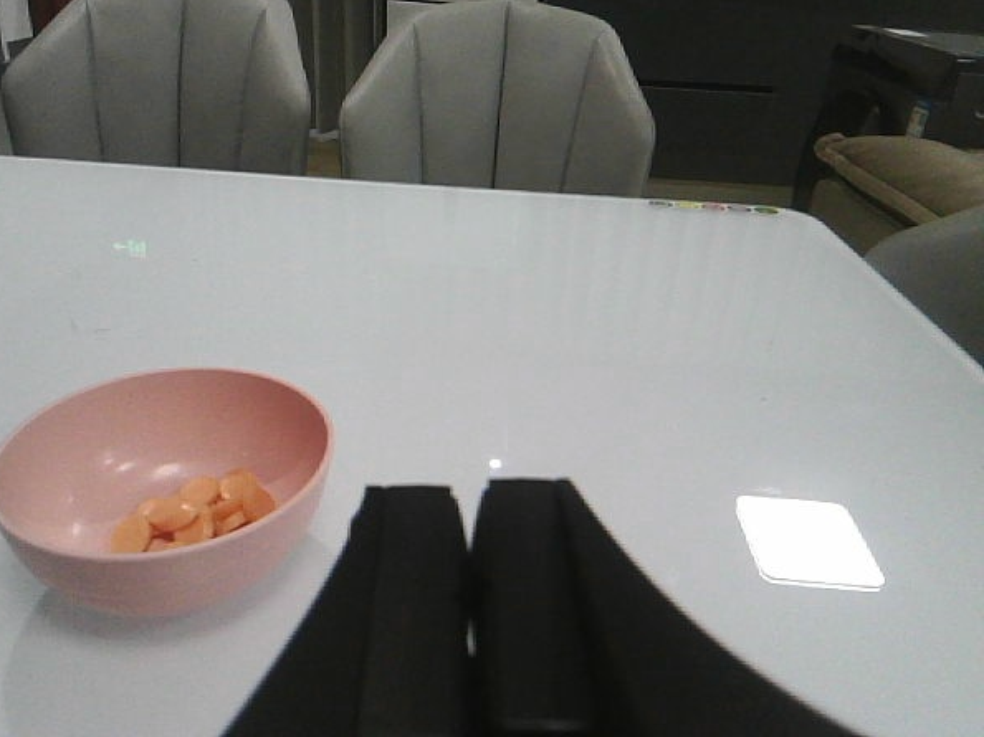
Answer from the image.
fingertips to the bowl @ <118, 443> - 295 millimeters
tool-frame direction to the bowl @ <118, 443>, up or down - down
